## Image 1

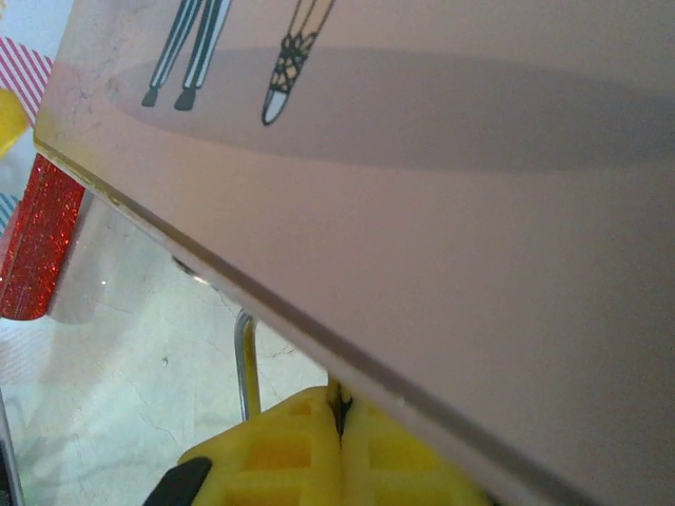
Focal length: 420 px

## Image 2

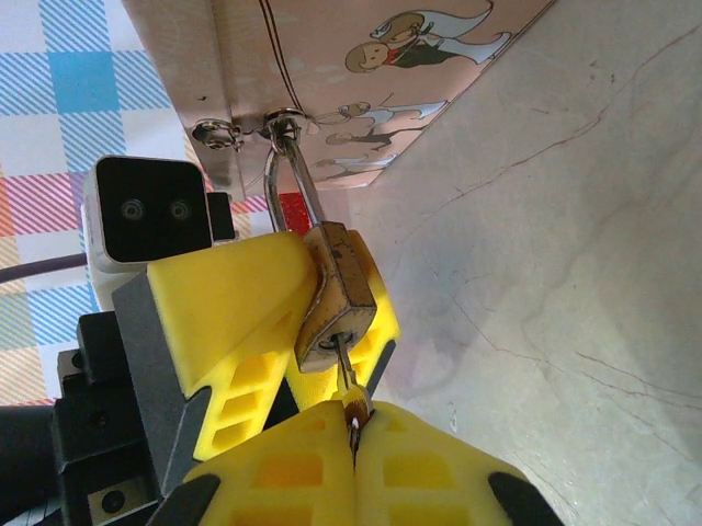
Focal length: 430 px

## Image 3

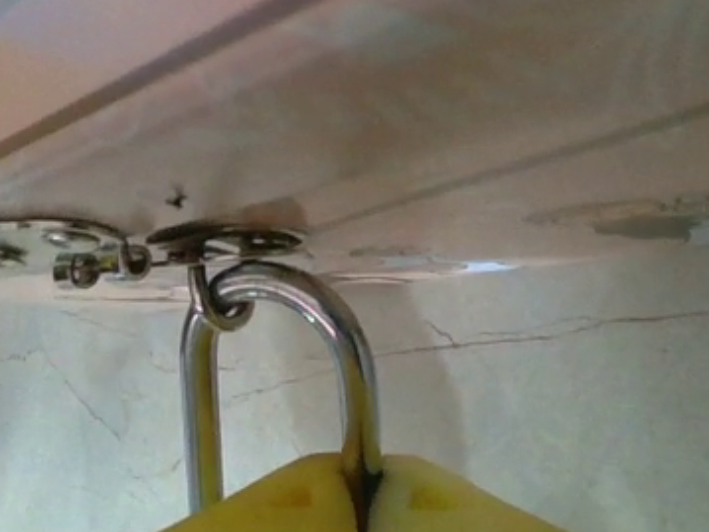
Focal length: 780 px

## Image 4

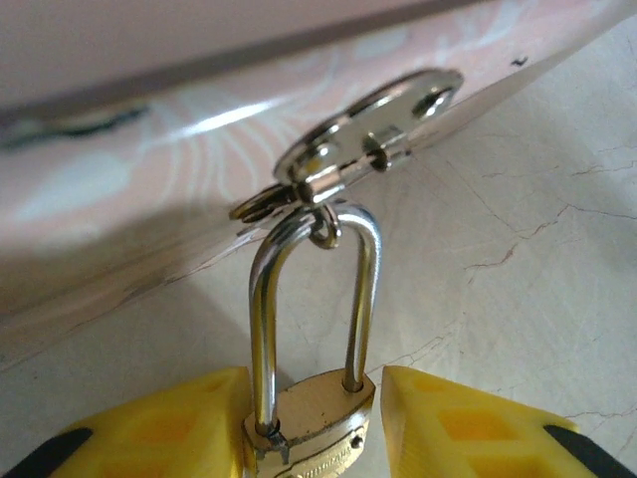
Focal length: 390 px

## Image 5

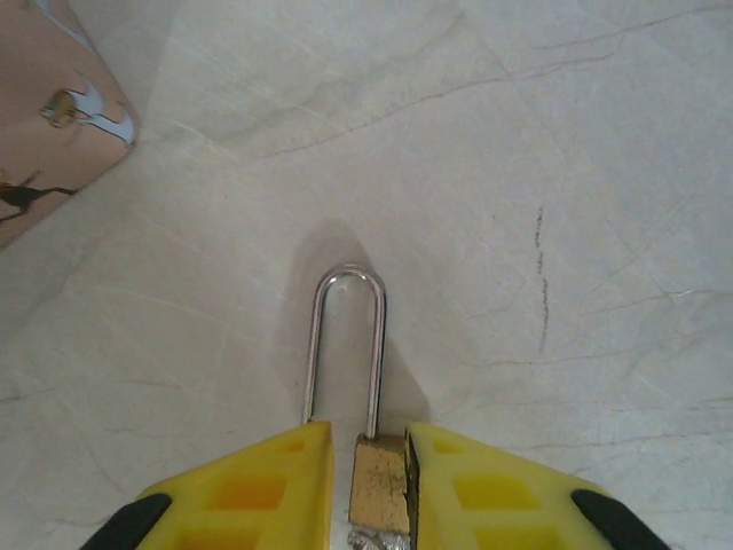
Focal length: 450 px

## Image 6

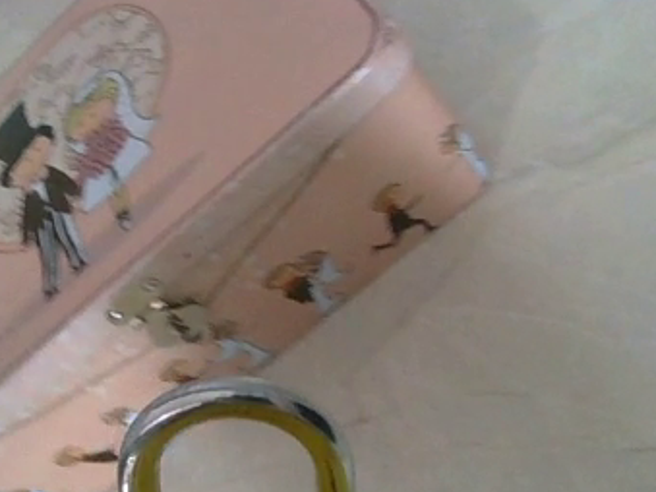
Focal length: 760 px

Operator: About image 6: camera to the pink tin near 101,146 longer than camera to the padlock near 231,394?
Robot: yep
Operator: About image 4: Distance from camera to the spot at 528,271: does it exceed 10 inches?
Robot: nope
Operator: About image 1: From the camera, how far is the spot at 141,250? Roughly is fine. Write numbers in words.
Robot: ten inches
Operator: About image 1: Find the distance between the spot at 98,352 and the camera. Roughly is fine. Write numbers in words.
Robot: eleven inches
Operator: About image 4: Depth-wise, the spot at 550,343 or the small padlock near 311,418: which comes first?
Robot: the small padlock near 311,418
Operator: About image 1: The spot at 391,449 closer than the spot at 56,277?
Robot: yep
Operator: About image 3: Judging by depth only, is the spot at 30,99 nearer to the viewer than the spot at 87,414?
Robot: yep
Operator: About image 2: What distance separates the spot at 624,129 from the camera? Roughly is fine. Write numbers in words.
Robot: three inches
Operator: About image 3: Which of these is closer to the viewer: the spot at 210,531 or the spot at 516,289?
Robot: the spot at 210,531
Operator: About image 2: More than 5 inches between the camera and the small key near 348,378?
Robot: nope
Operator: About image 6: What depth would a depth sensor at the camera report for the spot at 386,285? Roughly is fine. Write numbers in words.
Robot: twelve inches
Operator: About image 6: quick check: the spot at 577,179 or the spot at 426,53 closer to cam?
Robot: the spot at 577,179
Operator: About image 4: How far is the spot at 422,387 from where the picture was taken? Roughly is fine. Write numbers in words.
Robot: three inches
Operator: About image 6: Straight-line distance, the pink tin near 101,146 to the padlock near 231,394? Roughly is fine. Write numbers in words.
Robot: nine inches
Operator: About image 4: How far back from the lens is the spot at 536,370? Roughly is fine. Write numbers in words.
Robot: five inches
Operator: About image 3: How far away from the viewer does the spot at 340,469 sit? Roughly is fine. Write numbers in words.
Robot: three inches
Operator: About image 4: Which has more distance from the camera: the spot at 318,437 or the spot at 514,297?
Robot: the spot at 514,297
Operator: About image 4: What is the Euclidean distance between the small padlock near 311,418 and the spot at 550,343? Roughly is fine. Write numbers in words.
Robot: four inches
